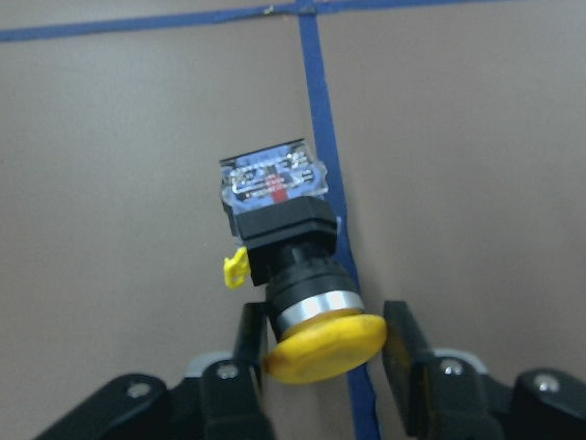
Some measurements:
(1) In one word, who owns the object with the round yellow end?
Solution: Can't tell; the photo doesn't show who owns it.
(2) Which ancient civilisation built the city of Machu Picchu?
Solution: Machu Picchu was built by the Inca.
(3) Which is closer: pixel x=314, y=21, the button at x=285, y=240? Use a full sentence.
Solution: In this photo, of pixel x=314, y=21 and the button at x=285, y=240, the one closer to the camera is the button at x=285, y=240.
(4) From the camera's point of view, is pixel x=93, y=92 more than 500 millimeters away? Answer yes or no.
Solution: no
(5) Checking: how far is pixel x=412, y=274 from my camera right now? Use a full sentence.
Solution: Measured from the camera, pixel x=412, y=274 is 197 millimeters away.
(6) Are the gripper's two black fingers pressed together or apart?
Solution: Apart
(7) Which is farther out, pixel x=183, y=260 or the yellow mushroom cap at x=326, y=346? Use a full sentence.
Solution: Of pixel x=183, y=260 and the yellow mushroom cap at x=326, y=346, the one with the larger depth is pixel x=183, y=260.
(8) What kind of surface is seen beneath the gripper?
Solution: A plain beige-grey surface with blue tape
